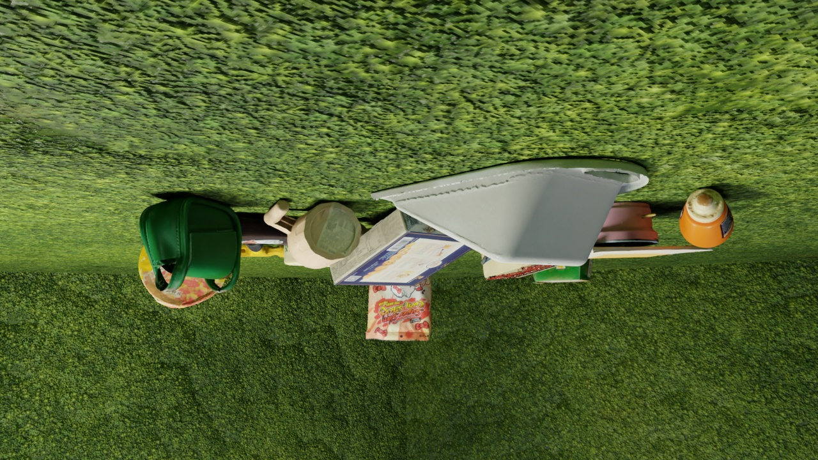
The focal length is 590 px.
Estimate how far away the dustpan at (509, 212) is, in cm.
68.3
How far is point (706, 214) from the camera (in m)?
0.72
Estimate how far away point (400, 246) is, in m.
0.90
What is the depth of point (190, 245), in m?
0.71
